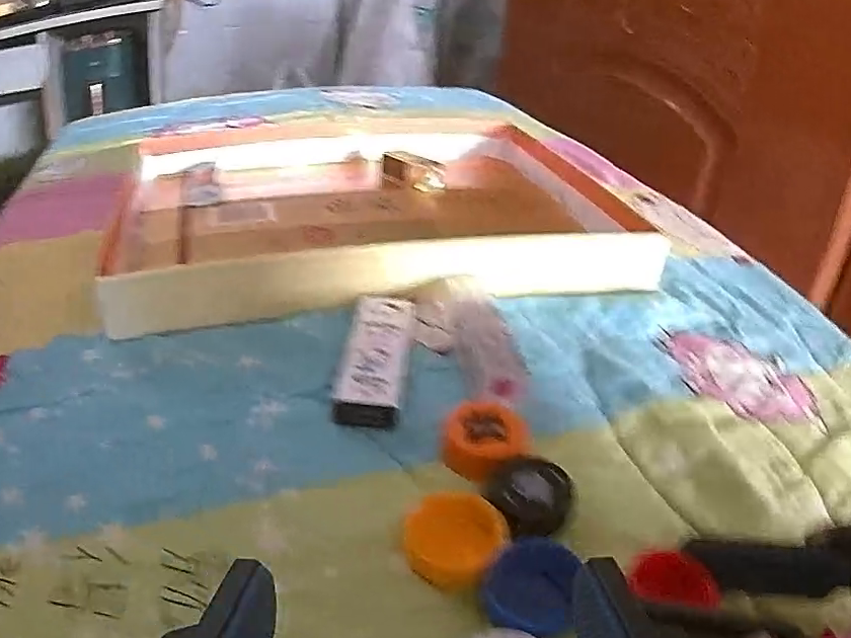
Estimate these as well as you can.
As seen in the photo, which lies farther from the camera: the white carton or the open orange cap @ (453, 538)?
[A] the white carton [B] the open orange cap
-> [A] the white carton
As seen in the photo, which lies farther from the camera: the blue cap @ (532, 583) or the labelled orange cap @ (486, 439)?
[A] the blue cap [B] the labelled orange cap
-> [B] the labelled orange cap
As seen in the photo, which lies farther from the camera: the black cap @ (529, 494) or the shallow cardboard tray?
[A] the black cap [B] the shallow cardboard tray
-> [B] the shallow cardboard tray
Quick check: width of the labelled orange cap @ (486, 439)?
[A] 32 millimeters [B] 51 millimeters [C] 21 millimeters [D] 80 millimeters
-> [A] 32 millimeters
What would you say the width of the open orange cap @ (453, 538) is? Report lengths in millimeters.
-> 30 millimeters.
